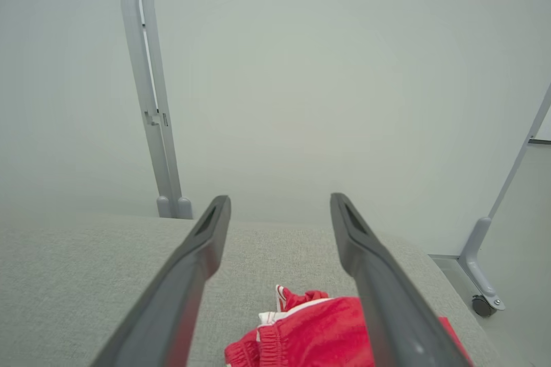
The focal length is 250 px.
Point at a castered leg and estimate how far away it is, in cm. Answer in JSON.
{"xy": [481, 305], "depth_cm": 71.8}
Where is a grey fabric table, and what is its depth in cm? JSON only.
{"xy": [47, 265], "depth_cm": 35.4}
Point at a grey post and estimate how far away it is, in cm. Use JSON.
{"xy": [154, 117], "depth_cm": 69.0}
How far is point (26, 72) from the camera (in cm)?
65.6
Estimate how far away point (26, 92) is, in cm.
68.0
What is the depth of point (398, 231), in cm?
79.0
